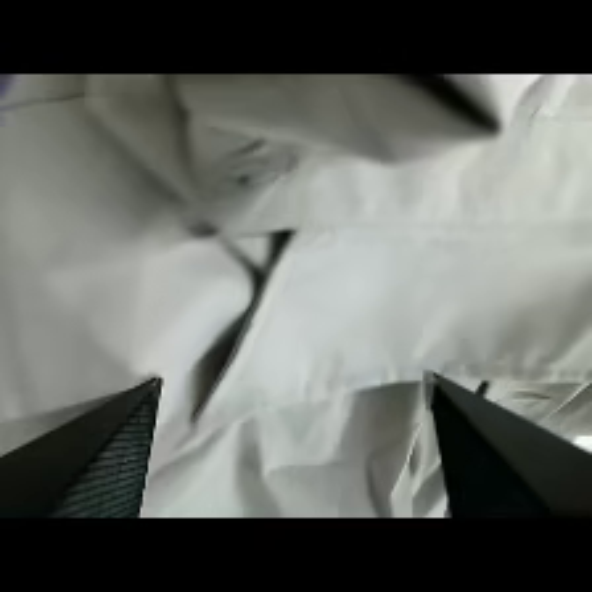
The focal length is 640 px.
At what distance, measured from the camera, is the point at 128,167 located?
161 mm

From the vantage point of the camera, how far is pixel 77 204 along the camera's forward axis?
0.154 meters

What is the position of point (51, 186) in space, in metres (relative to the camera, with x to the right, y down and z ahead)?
(-0.053, -0.028, 0.149)

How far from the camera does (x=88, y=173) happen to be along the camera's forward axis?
154 mm

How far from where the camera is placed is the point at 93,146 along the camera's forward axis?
0.500 ft

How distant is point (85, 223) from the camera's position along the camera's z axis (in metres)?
0.157

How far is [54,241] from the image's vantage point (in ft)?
0.505

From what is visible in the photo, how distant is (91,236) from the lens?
0.523ft

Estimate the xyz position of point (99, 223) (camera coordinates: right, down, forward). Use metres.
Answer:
(-0.044, -0.021, 0.160)

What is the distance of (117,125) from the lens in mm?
155

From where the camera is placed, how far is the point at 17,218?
0.146m
